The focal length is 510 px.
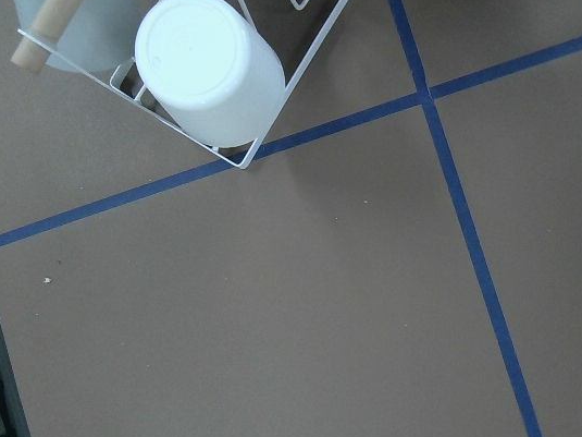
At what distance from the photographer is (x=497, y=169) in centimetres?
37.7

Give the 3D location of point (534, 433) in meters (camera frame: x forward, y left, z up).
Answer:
(0.363, -0.181, -0.159)

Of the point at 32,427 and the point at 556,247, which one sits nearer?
the point at 556,247

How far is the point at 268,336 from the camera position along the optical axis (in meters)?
0.401

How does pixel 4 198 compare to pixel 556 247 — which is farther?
pixel 4 198

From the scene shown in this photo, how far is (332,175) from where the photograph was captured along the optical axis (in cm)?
39.8

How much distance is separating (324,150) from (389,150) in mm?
51

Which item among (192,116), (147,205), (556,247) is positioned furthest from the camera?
(147,205)

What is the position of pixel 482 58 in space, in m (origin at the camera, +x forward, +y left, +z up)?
(0.383, -0.145, 0.121)

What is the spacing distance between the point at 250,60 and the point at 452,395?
282 mm

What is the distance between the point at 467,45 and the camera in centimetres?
38.5

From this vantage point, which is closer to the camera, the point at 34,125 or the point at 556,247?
the point at 556,247

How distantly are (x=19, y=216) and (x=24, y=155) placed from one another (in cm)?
5.2

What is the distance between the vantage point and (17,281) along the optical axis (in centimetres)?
44.1

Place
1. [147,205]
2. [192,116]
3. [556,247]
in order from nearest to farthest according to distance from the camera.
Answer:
[192,116], [556,247], [147,205]

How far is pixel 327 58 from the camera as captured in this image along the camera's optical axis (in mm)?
403

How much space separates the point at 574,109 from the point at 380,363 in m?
0.239

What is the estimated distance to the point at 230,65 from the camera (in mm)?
249

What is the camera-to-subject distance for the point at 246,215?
0.409 meters

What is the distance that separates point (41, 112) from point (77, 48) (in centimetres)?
15.7

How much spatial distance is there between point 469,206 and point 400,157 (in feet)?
0.210

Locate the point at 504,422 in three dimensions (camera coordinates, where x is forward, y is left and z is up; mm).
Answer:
(367, -159, -152)

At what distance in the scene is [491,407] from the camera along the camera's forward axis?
369 millimetres
